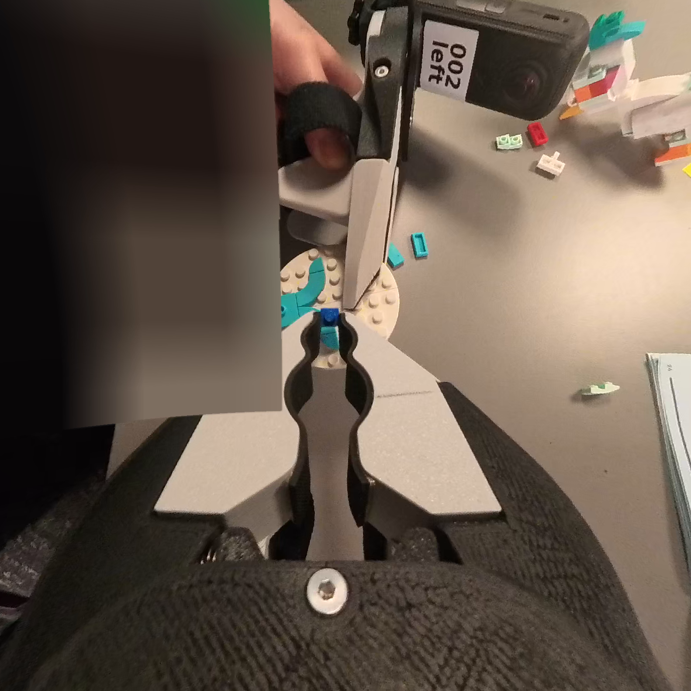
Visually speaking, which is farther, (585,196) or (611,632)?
(585,196)

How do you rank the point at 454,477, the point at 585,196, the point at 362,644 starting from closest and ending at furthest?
the point at 362,644, the point at 454,477, the point at 585,196

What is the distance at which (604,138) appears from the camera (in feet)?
0.85

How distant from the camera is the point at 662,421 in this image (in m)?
0.21

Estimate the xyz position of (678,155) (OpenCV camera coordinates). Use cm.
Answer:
(21.7, -12.4, 24.2)

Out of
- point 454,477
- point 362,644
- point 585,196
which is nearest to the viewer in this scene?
point 362,644

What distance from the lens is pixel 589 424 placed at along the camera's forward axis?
209 millimetres

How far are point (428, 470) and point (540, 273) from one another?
20.5cm

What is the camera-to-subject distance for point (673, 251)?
23.9 cm

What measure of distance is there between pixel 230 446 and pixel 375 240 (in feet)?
0.38

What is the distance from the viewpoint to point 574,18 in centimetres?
17.6

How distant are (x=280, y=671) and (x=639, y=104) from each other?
332 millimetres

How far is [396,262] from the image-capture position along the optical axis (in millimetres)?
226

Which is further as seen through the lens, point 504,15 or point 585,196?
point 585,196

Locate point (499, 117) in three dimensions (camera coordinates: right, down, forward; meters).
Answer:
(0.110, -0.165, 0.261)

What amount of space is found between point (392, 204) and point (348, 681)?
0.21m

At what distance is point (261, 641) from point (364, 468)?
0.03 m

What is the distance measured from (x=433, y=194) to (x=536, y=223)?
70 mm

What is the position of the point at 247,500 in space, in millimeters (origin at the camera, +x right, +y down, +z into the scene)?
(-19, 29, 65)

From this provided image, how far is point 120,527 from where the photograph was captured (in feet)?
0.20

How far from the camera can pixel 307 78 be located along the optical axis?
0.16 meters

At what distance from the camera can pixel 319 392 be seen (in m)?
0.21

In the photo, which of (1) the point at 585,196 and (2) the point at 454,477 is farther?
(1) the point at 585,196
